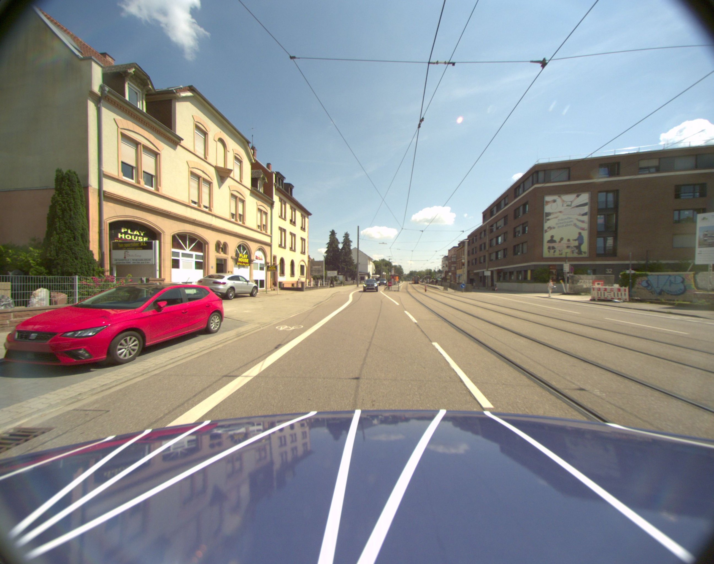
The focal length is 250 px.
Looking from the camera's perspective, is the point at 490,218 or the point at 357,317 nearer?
the point at 357,317

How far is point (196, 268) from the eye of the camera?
16904 millimetres

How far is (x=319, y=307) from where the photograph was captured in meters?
15.4

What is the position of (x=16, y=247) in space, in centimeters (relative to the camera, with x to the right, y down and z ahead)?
(-1439, -156, 1054)

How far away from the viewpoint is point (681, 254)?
30.0m

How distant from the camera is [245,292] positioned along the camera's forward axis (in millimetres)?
16999

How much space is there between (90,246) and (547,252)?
43.6 meters

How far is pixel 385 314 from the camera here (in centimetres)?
1139

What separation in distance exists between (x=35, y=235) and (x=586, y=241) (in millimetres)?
48740

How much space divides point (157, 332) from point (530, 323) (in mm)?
11250

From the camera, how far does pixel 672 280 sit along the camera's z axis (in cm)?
1667

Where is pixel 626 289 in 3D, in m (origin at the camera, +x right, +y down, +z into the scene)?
(18.52, 0.30, 17.33)

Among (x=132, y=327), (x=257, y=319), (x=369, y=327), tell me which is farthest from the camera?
(x=257, y=319)

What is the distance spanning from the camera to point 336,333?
8.00 metres

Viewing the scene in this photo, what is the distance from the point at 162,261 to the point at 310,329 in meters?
10.8

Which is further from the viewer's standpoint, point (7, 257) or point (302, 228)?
point (302, 228)

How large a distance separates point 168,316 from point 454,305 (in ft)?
44.7

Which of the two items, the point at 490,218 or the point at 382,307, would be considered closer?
the point at 382,307

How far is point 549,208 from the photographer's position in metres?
33.6

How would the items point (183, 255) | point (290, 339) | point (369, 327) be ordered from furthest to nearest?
point (183, 255) → point (369, 327) → point (290, 339)

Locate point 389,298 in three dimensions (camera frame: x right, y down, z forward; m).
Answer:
(2.51, 1.07, 20.29)

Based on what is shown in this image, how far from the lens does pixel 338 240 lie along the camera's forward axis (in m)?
77.9

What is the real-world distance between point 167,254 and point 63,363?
12.1m
